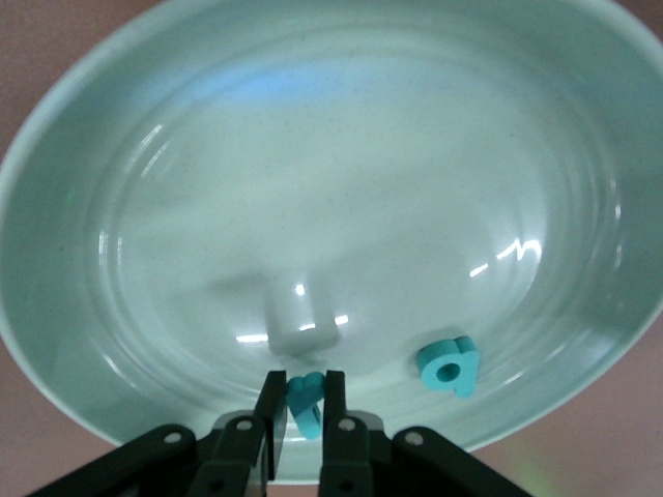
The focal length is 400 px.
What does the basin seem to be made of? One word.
Plastic
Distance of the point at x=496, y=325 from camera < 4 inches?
nope
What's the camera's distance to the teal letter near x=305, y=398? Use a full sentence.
The teal letter near x=305, y=398 lies at roughly 5.8 inches from the camera.
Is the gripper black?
Yes, the gripper is black.
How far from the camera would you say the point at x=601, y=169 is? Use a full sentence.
The estimated depth of the point at x=601, y=169 from the camera is 4.5 inches.
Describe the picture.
A black gripper holds a small teal piece over a pale, shiny oval basin, with another teal piece lying inside it to the right.
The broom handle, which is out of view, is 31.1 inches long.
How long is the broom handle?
31.1 inches
